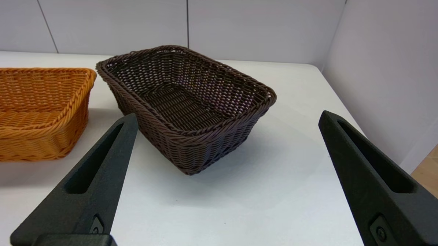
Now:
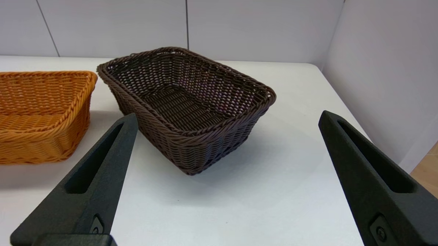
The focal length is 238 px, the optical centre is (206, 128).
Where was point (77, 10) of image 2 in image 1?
[77, 7]
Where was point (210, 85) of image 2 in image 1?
[210, 85]
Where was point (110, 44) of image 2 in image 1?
[109, 41]
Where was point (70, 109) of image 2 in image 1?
[69, 106]
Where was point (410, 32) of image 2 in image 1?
[411, 34]
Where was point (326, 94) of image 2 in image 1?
[326, 95]
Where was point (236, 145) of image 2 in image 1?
[236, 146]
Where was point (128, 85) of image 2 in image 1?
[127, 83]
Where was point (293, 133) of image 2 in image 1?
[292, 134]
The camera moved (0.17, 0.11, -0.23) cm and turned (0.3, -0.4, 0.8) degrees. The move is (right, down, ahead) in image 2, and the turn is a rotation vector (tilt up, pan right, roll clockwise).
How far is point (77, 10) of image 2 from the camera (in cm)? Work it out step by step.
Same point in image 1: (77, 7)
Lens distortion: small
Without the rotation = (77, 7) rotated by (-0.3, 0.4, -0.8) degrees = (78, 11)
Shift in x = 78 - 77 = 1 px, too small to triangulate
Estimated depth ≈ 68.4 cm
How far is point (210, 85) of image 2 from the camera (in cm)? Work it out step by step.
Same point in image 1: (210, 85)
Lens distortion: small
Without the rotation = (210, 85) rotated by (-0.3, 0.4, -0.8) degrees = (211, 86)
Shift in x = 211 - 210 = 1 px, too small to triangulate
Estimated depth ≈ 49.3 cm
